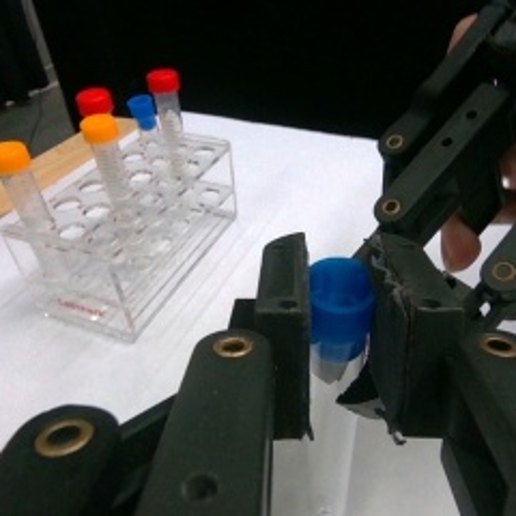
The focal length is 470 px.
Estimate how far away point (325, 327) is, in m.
0.090
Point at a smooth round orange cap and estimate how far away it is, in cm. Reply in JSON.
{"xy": [7, 158], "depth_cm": 25.3}
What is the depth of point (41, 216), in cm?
28.2
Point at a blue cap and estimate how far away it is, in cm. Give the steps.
Position in the image: (340, 280)
Opposite edges: (342, 259), (342, 362)
Size in pixels = 362 - 259 = 103 px
Actual size ~ 2.1 cm
Distance from the camera = focal length * actual size / size in pixels = 470 * 2.1 / 103 = 9.6 cm
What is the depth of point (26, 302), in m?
0.336
